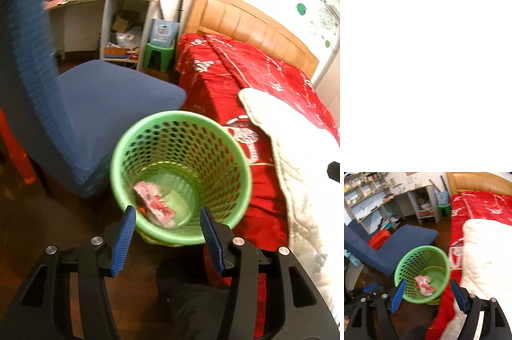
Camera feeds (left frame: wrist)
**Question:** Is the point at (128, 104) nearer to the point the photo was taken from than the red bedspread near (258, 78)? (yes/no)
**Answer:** yes

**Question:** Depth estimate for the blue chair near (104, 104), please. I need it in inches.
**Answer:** Somewhere near 13.6 inches.

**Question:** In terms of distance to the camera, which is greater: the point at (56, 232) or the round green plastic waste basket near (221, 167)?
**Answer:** Looks like the point at (56, 232).

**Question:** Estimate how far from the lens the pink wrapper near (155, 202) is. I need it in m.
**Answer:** I'd say 0.420 meters.

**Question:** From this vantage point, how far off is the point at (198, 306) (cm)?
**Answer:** Its depth is about 20.1 centimeters.

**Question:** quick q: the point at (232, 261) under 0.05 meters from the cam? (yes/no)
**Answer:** no

